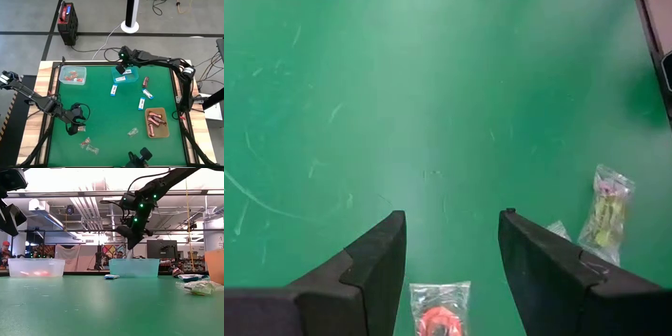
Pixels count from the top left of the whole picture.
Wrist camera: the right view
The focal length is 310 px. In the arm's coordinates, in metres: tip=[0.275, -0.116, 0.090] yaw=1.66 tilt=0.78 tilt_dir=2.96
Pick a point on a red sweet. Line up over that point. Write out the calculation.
Red sweet: at (438, 314)
Where the gripper would land: (403, 257)
Error right in the image ~ 0.022 m
Error up in the image ~ -0.034 m
Image right, in the arm's axes = (cos(yaw), sin(yaw)) = (cos(1.66), sin(1.66)) = (-0.089, 0.996)
Image up, in the arm's axes = (-sin(yaw), cos(yaw)) = (-0.996, -0.089)
Move = error right * image right + error up * image up = 0.022 * (-0.089, 0.996) + (-0.034) * (-0.996, -0.089) = (0.032, 0.025) m
Target = tip + move = (0.275, -0.116) + (0.032, 0.025) = (0.307, -0.091) m
Distance to move = sqrt(0.032**2 + 0.025**2) = 0.041 m
Lined up before moving (within 0.02 m)? 0.041 >= 0.02, so no
